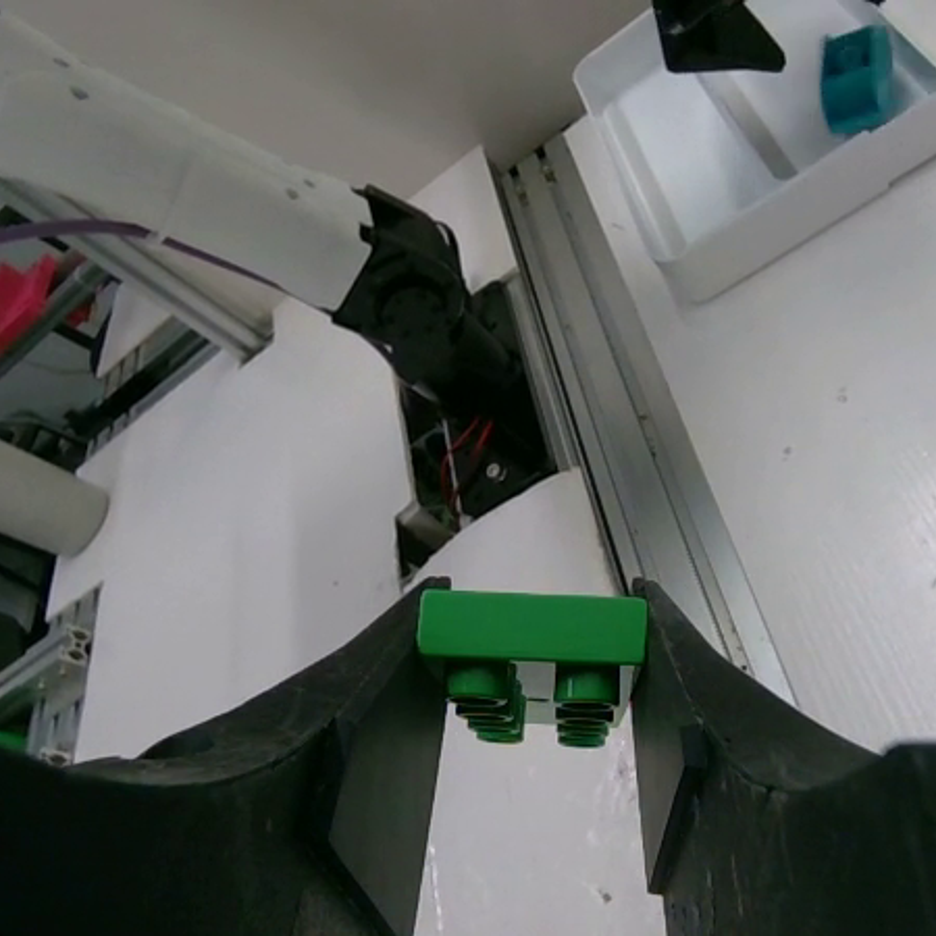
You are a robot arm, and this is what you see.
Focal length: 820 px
[request] Figure out whether the small dark green plastic brick located at (462, 625) or the white tray is nearer the camera.
[reply] I'd say the small dark green plastic brick.
[request] Please estimate the real-world length of the small dark green plastic brick located at (462, 625), taking its longest visible dimension. Give it in centimeters.
[reply] Roughly 3.2 cm.
[request] Length of the straight line joining the white tray located at (735, 171) and the small dark green plastic brick located at (462, 625) in centimeters?
[reply] Approximately 50.1 cm.
